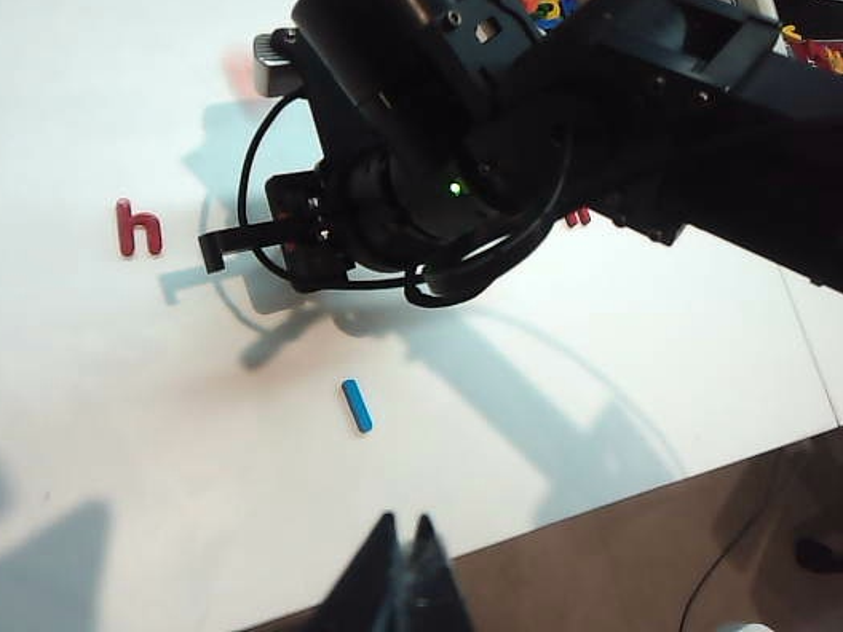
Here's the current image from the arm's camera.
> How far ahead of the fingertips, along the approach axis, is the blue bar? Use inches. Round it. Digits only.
10
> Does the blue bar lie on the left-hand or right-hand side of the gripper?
left
